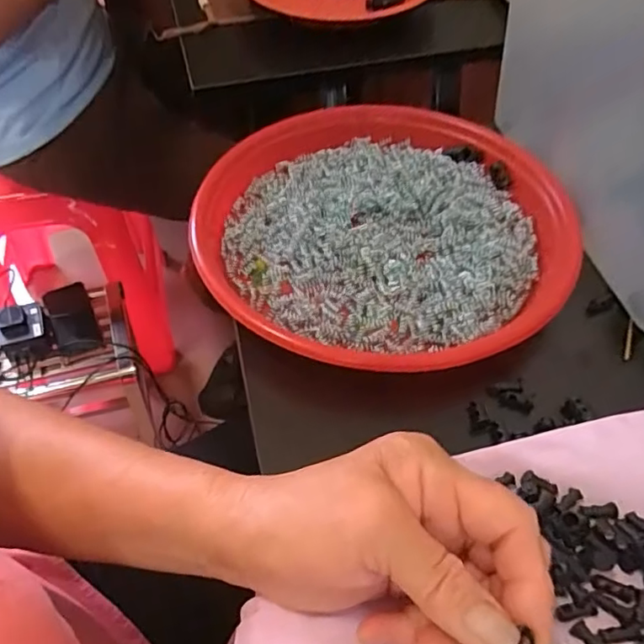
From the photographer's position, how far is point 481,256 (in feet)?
1.276

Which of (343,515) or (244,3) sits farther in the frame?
(244,3)

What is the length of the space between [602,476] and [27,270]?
55.87 inches

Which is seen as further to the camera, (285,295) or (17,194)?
(17,194)

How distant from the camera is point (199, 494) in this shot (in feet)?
0.791

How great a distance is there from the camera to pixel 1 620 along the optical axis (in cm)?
17.9

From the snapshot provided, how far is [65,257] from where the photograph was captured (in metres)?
1.441

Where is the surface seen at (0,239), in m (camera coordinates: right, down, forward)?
(-0.544, -0.140, 0.921)

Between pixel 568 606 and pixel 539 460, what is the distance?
7.1 centimetres

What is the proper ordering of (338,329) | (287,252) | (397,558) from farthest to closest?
(287,252)
(338,329)
(397,558)

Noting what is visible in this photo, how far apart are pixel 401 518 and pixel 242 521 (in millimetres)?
63

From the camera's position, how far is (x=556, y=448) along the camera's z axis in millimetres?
309

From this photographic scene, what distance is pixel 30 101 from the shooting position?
0.777 metres

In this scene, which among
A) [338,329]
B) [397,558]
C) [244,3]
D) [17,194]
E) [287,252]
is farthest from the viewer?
[17,194]

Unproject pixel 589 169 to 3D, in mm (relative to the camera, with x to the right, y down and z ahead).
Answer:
(179, -100, 452)

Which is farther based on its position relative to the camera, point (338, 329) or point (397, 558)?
point (338, 329)

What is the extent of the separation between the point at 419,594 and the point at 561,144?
37.1cm

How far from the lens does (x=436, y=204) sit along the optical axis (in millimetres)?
419

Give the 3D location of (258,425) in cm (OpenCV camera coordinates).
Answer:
(-3.9, 6.3, 33.6)

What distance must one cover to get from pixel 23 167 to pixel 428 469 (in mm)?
824

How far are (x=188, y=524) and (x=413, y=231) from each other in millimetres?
255

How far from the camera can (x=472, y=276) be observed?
0.381 m

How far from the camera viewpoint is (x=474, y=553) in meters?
0.236
